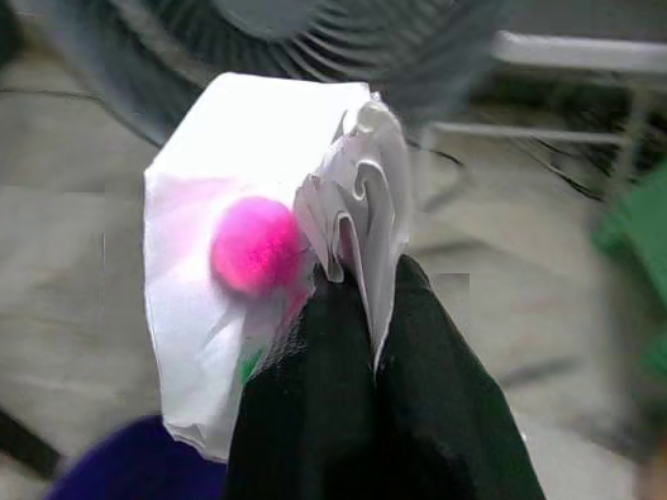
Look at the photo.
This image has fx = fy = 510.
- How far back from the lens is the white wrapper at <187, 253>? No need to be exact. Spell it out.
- eleven centimetres
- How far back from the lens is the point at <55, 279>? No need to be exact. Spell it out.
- eighty-eight centimetres
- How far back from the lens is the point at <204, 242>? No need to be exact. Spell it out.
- eleven centimetres
